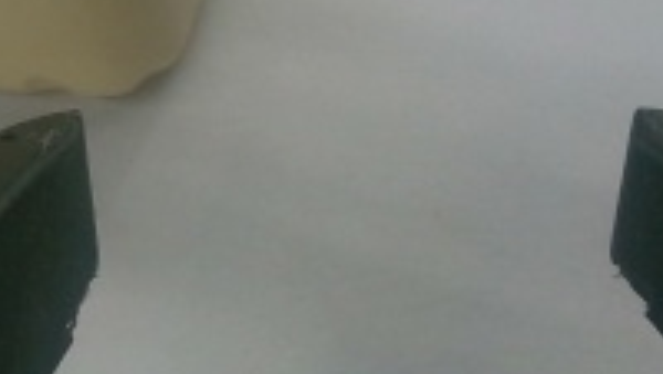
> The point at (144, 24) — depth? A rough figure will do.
Roughly 15 cm.
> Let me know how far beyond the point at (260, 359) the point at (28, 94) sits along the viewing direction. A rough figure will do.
Roughly 3 cm.
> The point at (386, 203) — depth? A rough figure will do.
Roughly 16 cm.
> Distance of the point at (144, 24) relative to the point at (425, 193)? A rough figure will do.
Roughly 7 cm.
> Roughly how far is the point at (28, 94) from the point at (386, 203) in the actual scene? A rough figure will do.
Roughly 9 cm.
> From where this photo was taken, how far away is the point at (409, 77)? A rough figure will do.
Roughly 18 cm.
